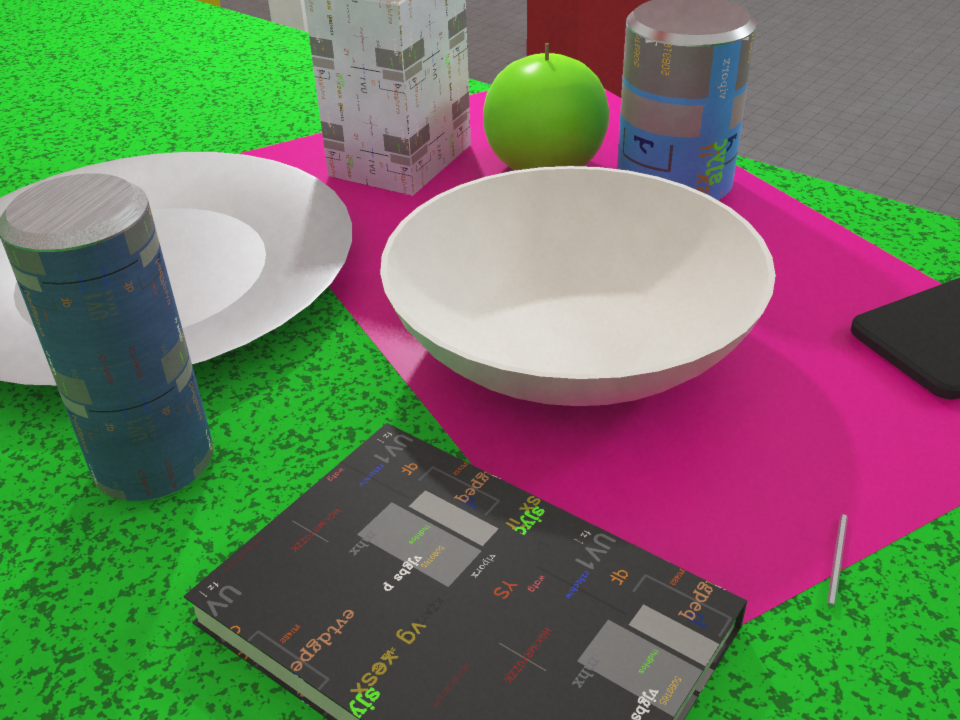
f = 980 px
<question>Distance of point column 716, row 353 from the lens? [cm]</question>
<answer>It's 41.6 cm away.</answer>
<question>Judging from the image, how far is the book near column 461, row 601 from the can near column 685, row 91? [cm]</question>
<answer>About 33.5 cm, straight-line.</answer>
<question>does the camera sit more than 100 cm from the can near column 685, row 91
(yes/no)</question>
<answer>no</answer>
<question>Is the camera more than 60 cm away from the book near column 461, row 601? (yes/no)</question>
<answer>no</answer>
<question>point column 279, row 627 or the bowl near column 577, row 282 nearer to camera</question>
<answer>Point column 279, row 627 is nearer the lens.</answer>
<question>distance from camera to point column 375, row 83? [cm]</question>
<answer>59.3 cm or so.</answer>
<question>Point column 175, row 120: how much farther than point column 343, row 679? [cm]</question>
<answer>Roughly 40.2 cm.</answer>
